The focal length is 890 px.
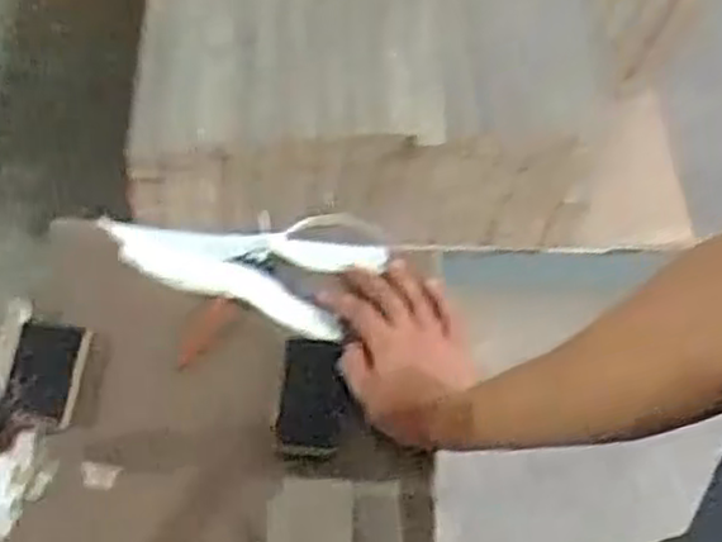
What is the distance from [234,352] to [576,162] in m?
1.120

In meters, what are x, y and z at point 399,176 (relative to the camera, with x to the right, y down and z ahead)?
(0.063, -0.163, 1.605)

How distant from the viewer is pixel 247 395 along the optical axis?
2.545 feet

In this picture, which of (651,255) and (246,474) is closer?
(246,474)

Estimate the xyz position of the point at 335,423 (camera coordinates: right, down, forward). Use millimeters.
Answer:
(-23, 134, 771)

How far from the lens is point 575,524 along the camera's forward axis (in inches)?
62.49

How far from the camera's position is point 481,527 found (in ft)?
5.159

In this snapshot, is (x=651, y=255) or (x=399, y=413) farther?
(x=651, y=255)

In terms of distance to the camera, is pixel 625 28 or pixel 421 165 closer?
pixel 421 165

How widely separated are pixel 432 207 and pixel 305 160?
29.5cm

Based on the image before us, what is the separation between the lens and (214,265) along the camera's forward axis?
0.839m

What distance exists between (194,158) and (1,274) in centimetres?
55.2

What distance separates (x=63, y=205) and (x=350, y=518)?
155.3 cm

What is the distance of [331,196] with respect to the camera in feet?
5.187

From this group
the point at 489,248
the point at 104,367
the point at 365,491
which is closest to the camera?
the point at 365,491

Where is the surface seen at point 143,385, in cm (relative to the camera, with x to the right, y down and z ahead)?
(-19.3, 10.2, 76.9)

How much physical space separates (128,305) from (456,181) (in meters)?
0.961

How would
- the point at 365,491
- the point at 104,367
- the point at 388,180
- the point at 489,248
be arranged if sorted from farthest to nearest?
1. the point at 489,248
2. the point at 388,180
3. the point at 104,367
4. the point at 365,491

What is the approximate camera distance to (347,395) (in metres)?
0.779

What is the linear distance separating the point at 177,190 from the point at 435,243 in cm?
51.0

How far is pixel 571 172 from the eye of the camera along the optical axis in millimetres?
1761

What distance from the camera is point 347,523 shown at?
2.228 feet

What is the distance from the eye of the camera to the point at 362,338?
80.7 centimetres
